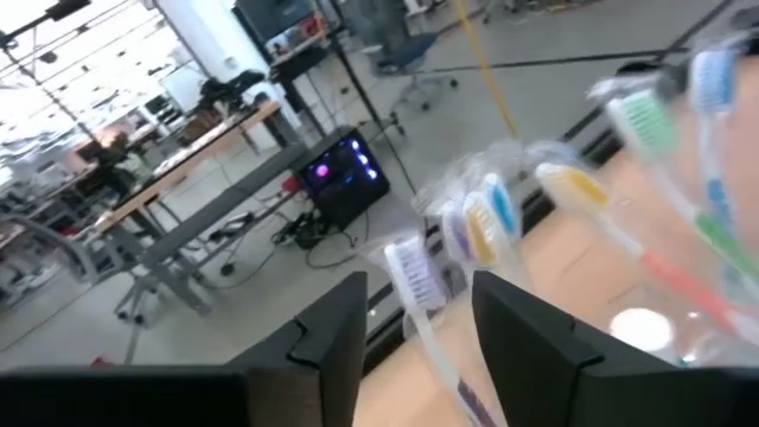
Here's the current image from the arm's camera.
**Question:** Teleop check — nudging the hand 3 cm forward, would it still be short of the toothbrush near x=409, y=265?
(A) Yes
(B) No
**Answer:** A

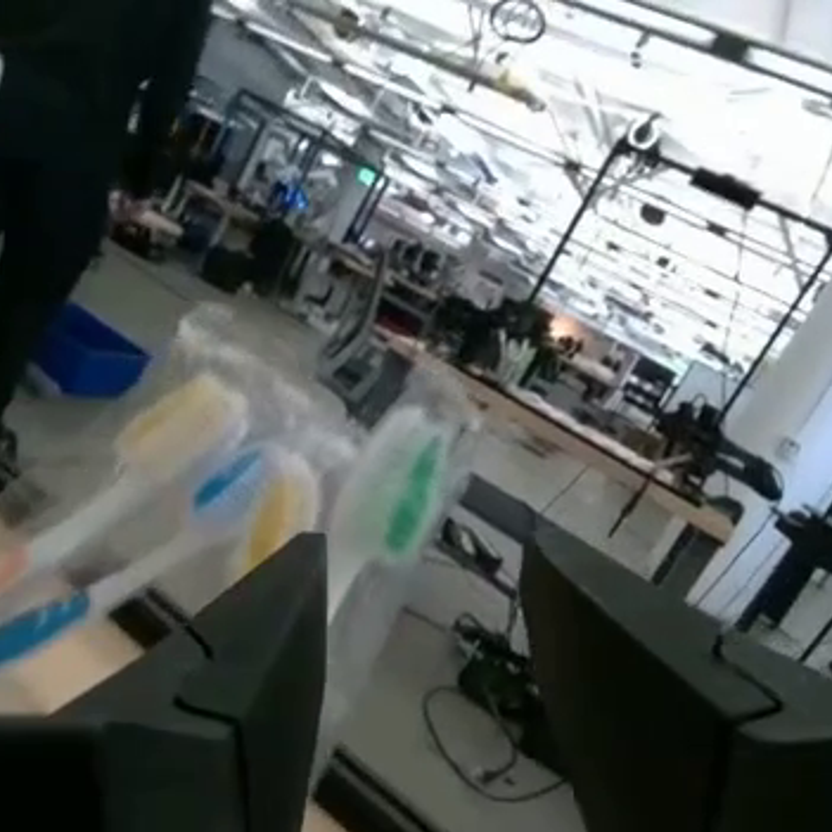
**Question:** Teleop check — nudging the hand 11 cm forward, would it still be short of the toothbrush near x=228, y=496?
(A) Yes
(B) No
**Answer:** B

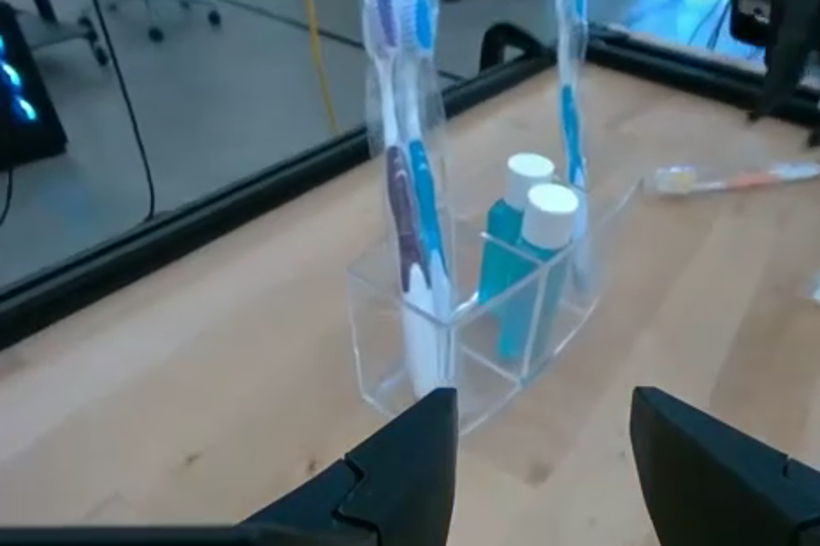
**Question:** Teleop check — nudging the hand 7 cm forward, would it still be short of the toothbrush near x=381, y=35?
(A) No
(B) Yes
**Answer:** B

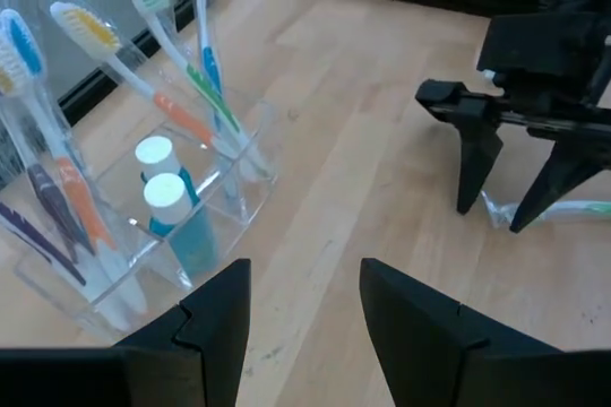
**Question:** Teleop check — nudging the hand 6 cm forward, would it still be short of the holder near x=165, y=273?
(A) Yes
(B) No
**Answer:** A

